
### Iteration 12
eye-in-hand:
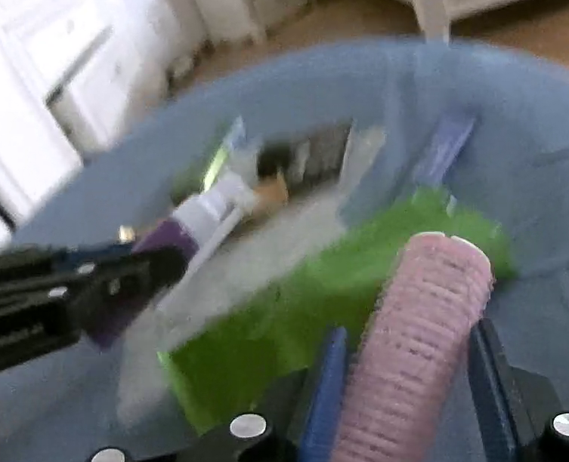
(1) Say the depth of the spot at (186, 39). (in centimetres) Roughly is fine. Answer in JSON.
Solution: {"result_cm": 266}
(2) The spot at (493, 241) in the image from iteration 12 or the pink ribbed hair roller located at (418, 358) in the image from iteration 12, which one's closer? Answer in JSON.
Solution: {"result": "pink ribbed hair roller located at (418, 358) in the image from iteration 12"}

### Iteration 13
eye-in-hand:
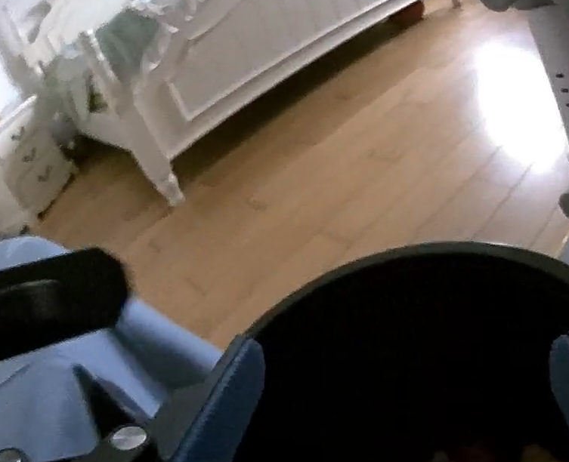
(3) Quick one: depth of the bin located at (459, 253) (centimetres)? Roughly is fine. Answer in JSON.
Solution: {"result_cm": 28}
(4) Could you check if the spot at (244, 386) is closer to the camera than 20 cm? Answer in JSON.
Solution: {"result": true}
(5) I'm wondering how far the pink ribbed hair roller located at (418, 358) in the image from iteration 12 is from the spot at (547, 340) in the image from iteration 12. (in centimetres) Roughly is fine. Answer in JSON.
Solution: {"result_cm": 7}
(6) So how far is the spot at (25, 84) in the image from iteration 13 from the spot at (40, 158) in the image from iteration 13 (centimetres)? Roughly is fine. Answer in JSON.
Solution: {"result_cm": 81}

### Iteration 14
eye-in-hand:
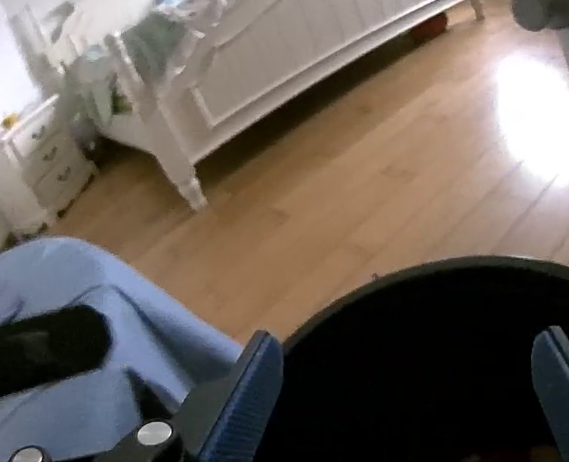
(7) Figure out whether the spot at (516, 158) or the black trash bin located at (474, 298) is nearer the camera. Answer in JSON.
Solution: {"result": "black trash bin located at (474, 298)"}
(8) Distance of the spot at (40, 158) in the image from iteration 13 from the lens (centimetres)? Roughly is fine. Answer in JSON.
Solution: {"result_cm": 259}
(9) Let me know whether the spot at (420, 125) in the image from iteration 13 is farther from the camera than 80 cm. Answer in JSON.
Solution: {"result": true}
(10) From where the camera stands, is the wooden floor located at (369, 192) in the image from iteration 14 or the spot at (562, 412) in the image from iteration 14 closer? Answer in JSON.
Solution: {"result": "spot at (562, 412) in the image from iteration 14"}
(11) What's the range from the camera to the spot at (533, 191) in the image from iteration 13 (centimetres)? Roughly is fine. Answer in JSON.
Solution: {"result_cm": 95}
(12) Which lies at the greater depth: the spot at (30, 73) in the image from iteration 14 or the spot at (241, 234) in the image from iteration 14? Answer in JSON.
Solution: {"result": "spot at (30, 73) in the image from iteration 14"}
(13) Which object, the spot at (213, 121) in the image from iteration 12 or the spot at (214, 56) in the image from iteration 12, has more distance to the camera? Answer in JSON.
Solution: {"result": "spot at (214, 56) in the image from iteration 12"}
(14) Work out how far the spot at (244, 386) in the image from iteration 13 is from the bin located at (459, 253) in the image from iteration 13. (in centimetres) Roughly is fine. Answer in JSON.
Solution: {"result_cm": 22}
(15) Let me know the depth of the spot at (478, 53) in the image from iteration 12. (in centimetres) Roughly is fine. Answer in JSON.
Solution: {"result_cm": 29}
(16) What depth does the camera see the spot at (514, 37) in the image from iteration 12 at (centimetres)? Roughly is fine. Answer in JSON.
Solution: {"result_cm": 145}
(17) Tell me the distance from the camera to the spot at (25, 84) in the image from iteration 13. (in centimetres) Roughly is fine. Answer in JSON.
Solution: {"result_cm": 294}
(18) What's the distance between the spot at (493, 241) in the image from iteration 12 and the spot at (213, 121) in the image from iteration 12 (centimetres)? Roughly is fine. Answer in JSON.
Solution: {"result_cm": 28}
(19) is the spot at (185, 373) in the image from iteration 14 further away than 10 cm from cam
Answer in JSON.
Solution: {"result": true}
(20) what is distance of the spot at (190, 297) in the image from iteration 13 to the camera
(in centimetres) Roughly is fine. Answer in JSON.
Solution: {"result_cm": 123}
